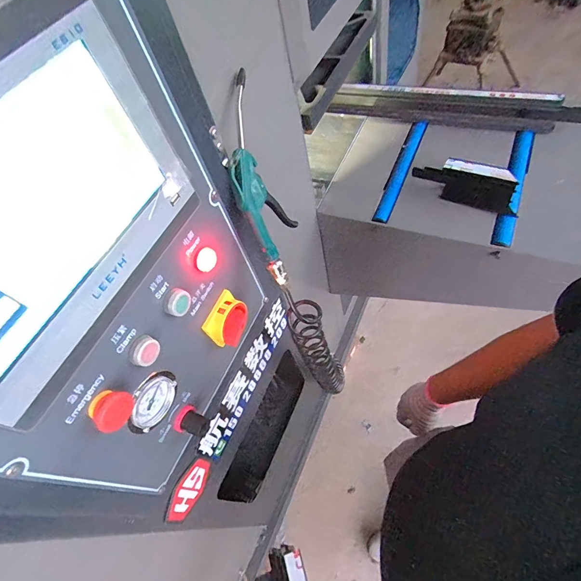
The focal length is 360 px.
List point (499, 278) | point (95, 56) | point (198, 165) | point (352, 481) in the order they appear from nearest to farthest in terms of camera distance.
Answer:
point (95, 56) → point (198, 165) → point (499, 278) → point (352, 481)

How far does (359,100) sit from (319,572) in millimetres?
1552

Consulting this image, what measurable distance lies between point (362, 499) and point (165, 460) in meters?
1.125

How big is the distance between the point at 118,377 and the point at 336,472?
1267 millimetres

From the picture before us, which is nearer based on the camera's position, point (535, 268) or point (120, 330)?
point (120, 330)

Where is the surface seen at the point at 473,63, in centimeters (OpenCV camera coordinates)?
(109.5, -136.0, 212.1)

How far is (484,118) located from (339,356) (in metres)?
0.888

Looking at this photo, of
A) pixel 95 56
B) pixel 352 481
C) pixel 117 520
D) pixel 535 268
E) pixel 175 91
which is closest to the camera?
pixel 95 56

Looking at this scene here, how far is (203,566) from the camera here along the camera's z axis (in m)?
1.048

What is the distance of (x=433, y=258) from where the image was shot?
2.703 feet

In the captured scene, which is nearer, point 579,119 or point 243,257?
point 243,257

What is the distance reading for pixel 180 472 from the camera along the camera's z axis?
56.6 centimetres

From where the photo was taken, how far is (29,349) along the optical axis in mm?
277

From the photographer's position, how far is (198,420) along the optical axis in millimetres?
499

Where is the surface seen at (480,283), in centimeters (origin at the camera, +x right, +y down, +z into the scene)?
(44.5, -1.6, 82.6)

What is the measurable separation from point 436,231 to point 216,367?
0.525m

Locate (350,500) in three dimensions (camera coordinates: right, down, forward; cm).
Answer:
(23.4, 81.2, 136.6)

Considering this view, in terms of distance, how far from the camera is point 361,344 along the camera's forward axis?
1.625 meters

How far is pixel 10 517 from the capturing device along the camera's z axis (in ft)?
1.021

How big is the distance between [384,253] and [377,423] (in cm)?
89.2

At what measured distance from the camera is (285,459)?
1210 millimetres

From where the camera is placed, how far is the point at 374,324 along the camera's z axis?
64.82 inches

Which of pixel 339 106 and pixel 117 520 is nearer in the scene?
pixel 117 520
